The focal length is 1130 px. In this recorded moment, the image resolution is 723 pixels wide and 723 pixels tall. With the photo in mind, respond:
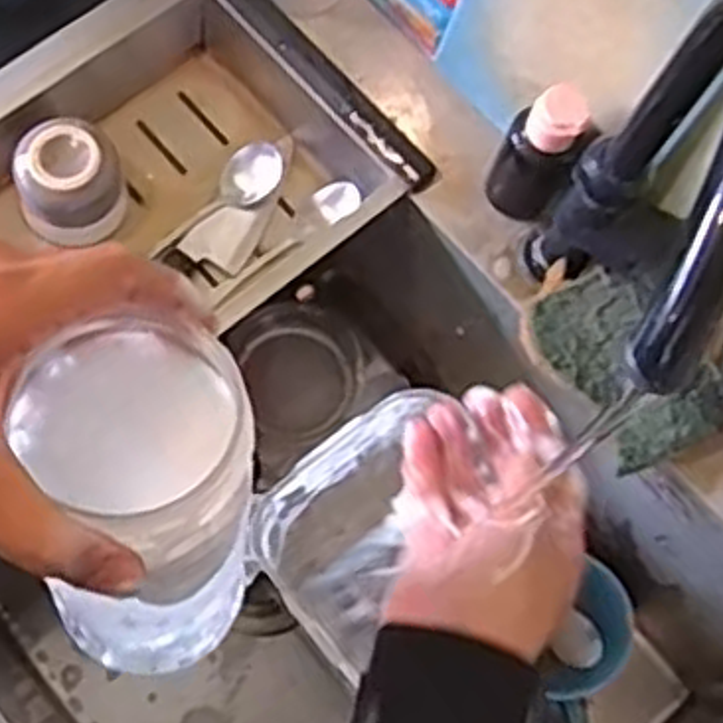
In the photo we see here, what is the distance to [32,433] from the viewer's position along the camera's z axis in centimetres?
39.4

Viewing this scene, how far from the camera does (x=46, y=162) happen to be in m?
0.642

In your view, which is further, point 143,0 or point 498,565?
point 143,0

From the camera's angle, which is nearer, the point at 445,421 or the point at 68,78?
the point at 445,421

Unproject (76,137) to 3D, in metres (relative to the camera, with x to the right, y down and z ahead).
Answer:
(-0.163, -0.128, 0.633)

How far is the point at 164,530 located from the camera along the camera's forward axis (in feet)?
1.182

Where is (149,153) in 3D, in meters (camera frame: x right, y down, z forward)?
(-0.137, -0.134, 0.717)

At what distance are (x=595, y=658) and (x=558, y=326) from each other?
0.250 m

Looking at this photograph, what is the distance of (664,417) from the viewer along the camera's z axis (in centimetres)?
61.9

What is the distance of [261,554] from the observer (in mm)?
590

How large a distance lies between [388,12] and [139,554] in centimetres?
45.5

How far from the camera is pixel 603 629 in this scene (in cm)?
74.8

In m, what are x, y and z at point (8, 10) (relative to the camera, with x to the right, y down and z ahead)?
(-0.215, -0.214, 0.672)

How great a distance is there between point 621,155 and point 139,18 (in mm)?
320

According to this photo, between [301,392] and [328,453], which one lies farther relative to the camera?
[301,392]

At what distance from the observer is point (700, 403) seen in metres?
0.619

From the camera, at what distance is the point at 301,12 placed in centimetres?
71.8

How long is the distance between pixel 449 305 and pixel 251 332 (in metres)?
0.139

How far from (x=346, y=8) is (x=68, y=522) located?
47.1 centimetres

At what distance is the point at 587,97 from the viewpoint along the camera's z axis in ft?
1.999

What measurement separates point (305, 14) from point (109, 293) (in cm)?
42.0

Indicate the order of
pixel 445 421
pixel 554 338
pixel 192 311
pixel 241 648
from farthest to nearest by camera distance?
1. pixel 241 648
2. pixel 554 338
3. pixel 445 421
4. pixel 192 311

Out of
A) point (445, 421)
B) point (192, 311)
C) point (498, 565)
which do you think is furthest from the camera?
point (445, 421)
